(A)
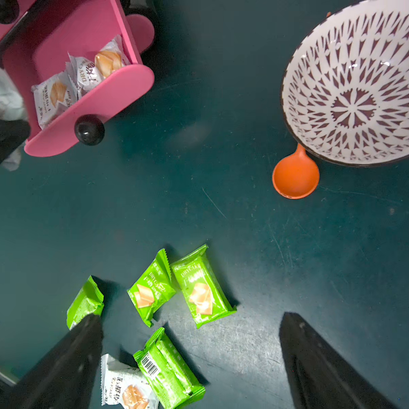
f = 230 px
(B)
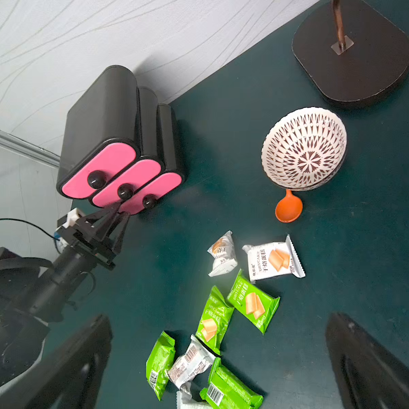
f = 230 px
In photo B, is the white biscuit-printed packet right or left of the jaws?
right
